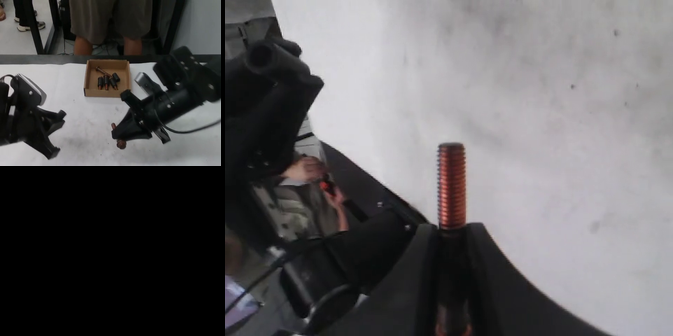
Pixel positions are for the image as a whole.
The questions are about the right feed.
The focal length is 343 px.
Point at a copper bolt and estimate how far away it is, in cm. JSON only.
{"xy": [450, 183], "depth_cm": 10.6}
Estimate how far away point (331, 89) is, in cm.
51.4
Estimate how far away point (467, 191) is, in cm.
32.8
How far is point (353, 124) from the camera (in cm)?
49.9
